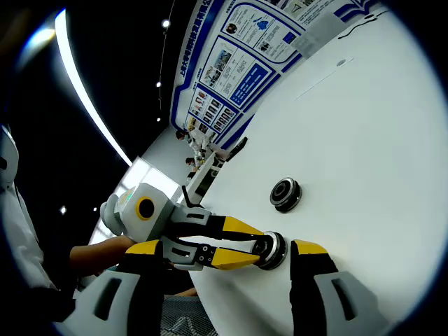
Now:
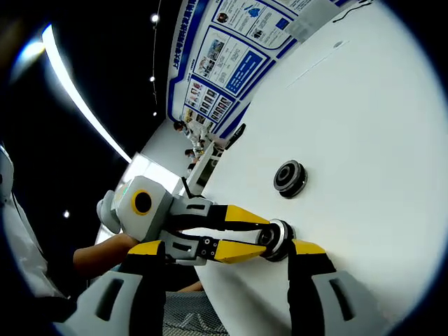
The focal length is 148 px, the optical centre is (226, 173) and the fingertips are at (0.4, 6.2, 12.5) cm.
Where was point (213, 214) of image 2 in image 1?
[212, 224]
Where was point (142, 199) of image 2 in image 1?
[145, 206]
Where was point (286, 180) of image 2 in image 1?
[282, 195]
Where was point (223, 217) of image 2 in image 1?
[221, 227]
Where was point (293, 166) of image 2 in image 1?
[289, 183]
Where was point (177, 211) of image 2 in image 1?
[177, 218]
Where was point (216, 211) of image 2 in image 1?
[214, 221]
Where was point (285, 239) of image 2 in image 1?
[278, 249]
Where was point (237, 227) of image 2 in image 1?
[233, 237]
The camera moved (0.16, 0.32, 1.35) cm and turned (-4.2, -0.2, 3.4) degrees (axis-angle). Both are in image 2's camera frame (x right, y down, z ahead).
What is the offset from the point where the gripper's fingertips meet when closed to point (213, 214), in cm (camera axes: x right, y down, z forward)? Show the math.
Match in image 1: (212, 224)
Lens distortion: small
With the camera's turn undone = (212, 224) rotated by (4.2, 0.2, -3.4) degrees = (215, 213)
Disparity in x = 215 - 213 = 2 px, too small to triangulate
Depth ~ 15.8 cm
Right of the camera = (x - centre x) * depth / focal length = (213 - 226) * 15.8 / 148 = -1.4 cm
Down from the camera = (y - centre y) * depth / focal length = (214 - 173) * 15.8 / 148 = 4.4 cm
From the fingertips = (right, down, depth) - fingertips = (-1.4, 4.4, 15.8) - (0.4, 6.2, 12.5) = (-1.8, -1.8, 3.3) cm
Between the fingers? no
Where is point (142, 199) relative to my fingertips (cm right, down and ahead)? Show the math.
Match in image 1: (145, 206)
Lens distortion: too large to triangulate
Depth ~ 14.0 cm
Right of the camera ~ -9.1 cm
Down from the camera ~ 2.9 cm
From the fingertips = (right, down, depth) - fingertips = (-9.1, 2.9, 14.0) - (0.4, 6.2, 12.5) = (-9.5, -3.3, 1.5) cm
Between the fingers? no
